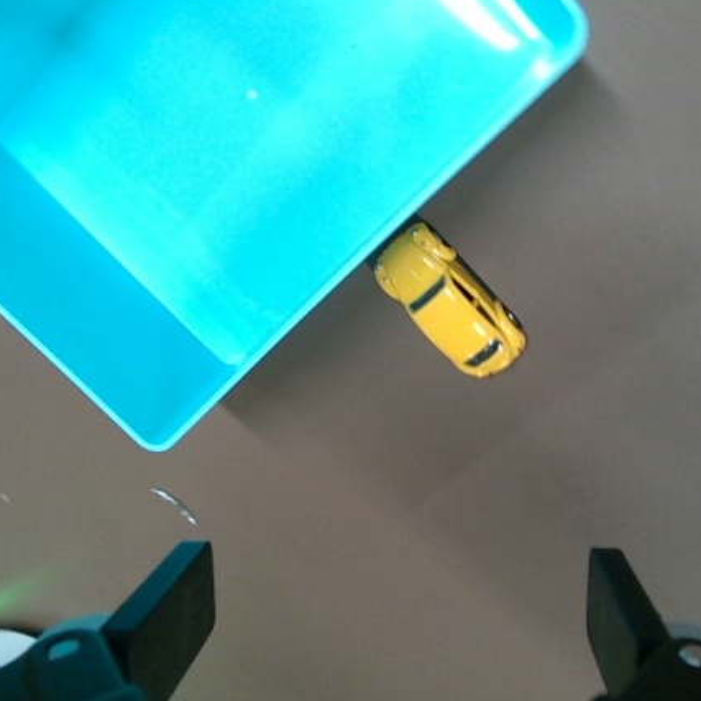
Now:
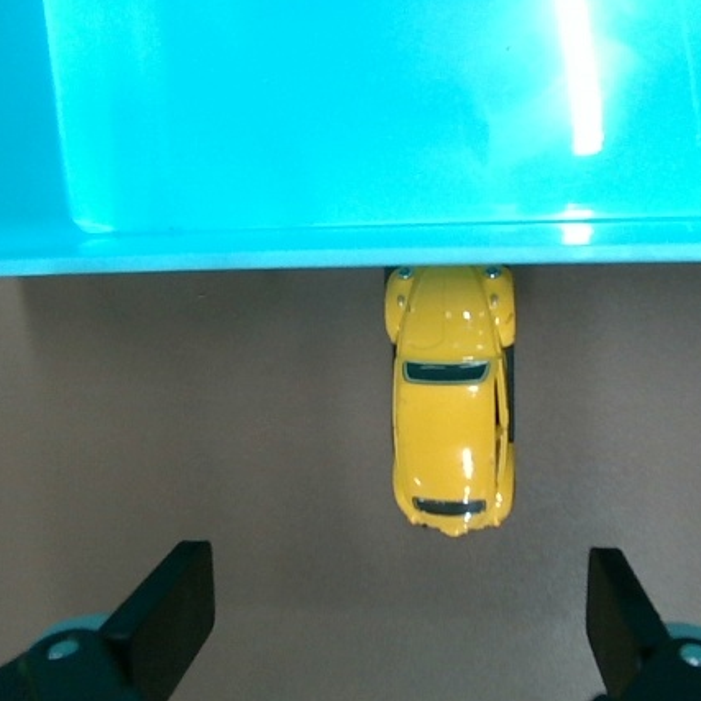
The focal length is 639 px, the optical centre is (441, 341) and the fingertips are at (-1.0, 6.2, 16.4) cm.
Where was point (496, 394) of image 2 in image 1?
[459, 285]
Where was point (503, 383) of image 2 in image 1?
[462, 276]
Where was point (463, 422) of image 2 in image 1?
[456, 311]
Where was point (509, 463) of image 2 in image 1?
[498, 311]
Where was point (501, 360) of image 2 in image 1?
[451, 267]
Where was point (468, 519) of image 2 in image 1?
[502, 351]
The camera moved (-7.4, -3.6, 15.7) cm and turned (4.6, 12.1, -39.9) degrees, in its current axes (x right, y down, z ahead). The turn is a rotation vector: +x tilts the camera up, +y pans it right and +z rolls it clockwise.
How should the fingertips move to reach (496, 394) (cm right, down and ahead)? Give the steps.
Match in image 1: (459, 285)
Lens distortion: small
Corrected for the turn = (459, 285) rotated by (-4.6, -12.1, 39.9) degrees = (349, 311)
Shift in x = 349 − 496 = -147 px
Pixels from centre = 349 − 441 = -92 px
Depth = (focal length × move right − pixels from centre × move ahead) / shift = (639 × (-7.4) − (-92) × 15.7) / (-147) = (-4728.6 − (-1444.4)) / (-147) = -3284.2 / (-147) = 22.3 cm
Right of the camera = (x − centre x) × depth / focal length = (496 − 441) × 22.3 / 639 = 1.9 cm
Down from the camera = (y − centre y) × depth / focal length = (394 − 341) × 22.3 / 639 = 1.8 cm
From the fingertips = (right, down, depth) − fingertips = (1.9, 1.8, 22.3) − (-1.0, 6.2, 16.4) = (2.9, -4.4, 5.9) cm
Between the fingers? no
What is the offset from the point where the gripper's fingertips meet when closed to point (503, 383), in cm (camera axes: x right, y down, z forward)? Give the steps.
Match in image 1: (462, 276)
Lens distortion: small
Corrected for the turn = (462, 276) rotated by (-4.6, -12.1, 39.9) degrees = (357, 307)
Shift in x = 357 − 503 = -146 px
Pixels from centre = 357 − 441 = -84 px
Depth = (focal length × move right − pixels from centre × move ahead) / shift = (639 × (-7.4) − (-84) × 15.7) / (-146) = (-4728.6 − (-1318.8)) / (-146) = -3409.8 / (-146) = 23.4 cm
Right of the camera = (x − centre x) × depth / focal length = (503 − 441) × 23.4 / 639 = 2.3 cm
Down from the camera = (y − centre y) × depth / focal length = (383 − 341) × 23.4 / 639 = 1.5 cm
From the fingertips = (right, down, depth) − fingertips = (2.3, 1.5, 23.4) − (-1.0, 6.2, 16.4) = (3.3, -4.7, 7.0) cm
Between the fingers? no
